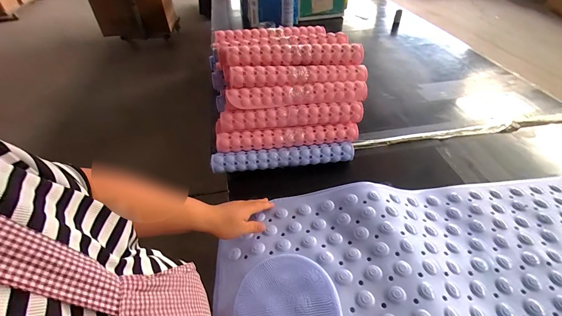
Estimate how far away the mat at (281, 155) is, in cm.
73.2
